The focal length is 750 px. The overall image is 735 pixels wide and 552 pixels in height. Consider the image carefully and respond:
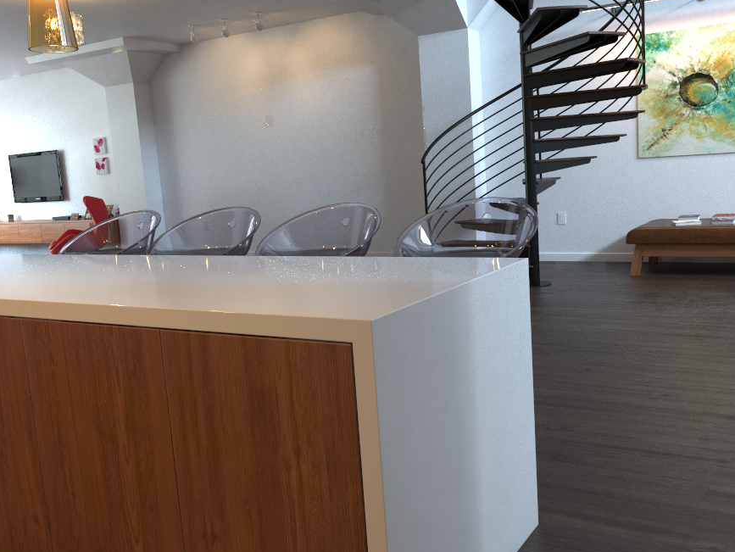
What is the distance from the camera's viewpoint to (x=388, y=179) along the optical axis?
30.0 ft

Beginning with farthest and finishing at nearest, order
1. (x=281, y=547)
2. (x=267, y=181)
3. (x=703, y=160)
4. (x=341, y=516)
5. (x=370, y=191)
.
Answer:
(x=267, y=181) → (x=370, y=191) → (x=703, y=160) → (x=281, y=547) → (x=341, y=516)

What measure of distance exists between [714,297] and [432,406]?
465 cm

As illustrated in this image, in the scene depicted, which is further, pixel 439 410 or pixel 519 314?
pixel 519 314

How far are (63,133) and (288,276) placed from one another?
11264 millimetres

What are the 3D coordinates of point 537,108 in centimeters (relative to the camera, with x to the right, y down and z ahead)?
(148, -145, 651)

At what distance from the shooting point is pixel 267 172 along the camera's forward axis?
1012 cm

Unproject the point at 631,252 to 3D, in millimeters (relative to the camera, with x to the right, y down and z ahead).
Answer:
(2739, -247, 7728)

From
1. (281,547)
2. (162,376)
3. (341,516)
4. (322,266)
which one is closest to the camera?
(341,516)

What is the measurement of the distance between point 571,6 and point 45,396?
4740 mm

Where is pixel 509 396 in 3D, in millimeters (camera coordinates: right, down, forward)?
(411, 347, 2155)

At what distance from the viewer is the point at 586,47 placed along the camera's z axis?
600 cm

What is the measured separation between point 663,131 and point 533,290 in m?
2.32

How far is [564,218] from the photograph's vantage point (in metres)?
8.05

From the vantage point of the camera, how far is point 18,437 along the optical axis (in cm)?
226

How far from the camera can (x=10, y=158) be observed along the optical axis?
12.9m

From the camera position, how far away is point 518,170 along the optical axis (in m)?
8.25

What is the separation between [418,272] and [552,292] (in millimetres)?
4440

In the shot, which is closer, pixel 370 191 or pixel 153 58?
pixel 370 191

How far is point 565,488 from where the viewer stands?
2.62 meters

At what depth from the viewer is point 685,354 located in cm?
419

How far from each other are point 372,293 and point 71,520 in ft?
3.74
